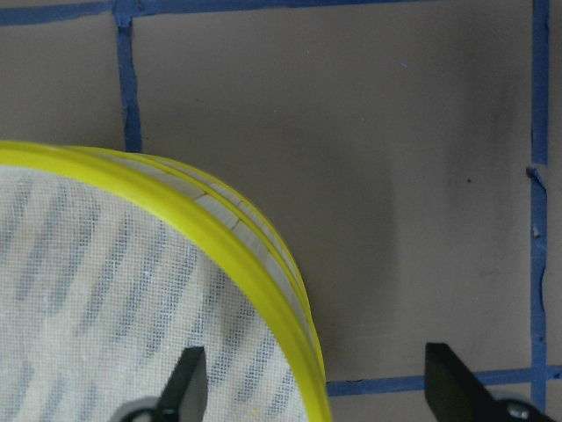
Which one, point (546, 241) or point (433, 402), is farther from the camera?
point (546, 241)

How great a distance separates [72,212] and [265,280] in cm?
8.6

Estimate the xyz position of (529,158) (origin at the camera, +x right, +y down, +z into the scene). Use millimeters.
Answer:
(148, -31, 245)

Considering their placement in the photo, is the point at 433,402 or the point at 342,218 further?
the point at 342,218

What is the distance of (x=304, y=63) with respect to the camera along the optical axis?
23.5 centimetres

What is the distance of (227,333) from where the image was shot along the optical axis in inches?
6.47

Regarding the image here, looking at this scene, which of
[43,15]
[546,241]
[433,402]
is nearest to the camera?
[433,402]

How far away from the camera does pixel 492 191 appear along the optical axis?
9.71 inches

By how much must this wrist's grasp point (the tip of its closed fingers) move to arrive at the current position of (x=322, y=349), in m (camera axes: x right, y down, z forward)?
(0.013, 0.029, 0.096)

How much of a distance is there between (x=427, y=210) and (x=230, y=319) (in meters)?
0.14

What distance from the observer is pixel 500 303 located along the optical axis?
0.26m

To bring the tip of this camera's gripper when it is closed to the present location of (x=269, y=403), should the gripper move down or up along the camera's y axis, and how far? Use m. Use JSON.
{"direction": "down", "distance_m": 0.020}

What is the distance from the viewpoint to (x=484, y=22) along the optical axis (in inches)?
9.23

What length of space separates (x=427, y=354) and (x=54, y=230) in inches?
5.85

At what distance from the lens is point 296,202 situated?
0.803 feet

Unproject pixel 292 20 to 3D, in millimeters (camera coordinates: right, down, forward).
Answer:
(6, -108, 232)

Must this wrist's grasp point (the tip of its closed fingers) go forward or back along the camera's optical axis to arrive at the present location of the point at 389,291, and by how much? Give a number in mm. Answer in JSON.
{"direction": "forward", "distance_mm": 93}

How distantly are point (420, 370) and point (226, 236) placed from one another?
0.633 feet

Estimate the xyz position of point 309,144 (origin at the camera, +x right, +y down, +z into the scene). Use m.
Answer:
(0.016, -0.039, 0.241)

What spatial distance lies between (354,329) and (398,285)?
3.9cm

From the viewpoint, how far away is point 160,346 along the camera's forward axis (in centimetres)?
16.6

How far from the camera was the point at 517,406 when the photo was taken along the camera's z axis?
10.3 cm

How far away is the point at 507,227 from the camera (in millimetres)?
250

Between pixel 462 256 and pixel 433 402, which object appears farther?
pixel 462 256

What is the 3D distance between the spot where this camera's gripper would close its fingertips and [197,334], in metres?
0.05

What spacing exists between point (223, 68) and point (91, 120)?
8.2 centimetres

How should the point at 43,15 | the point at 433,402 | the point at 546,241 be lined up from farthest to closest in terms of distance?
the point at 546,241, the point at 43,15, the point at 433,402
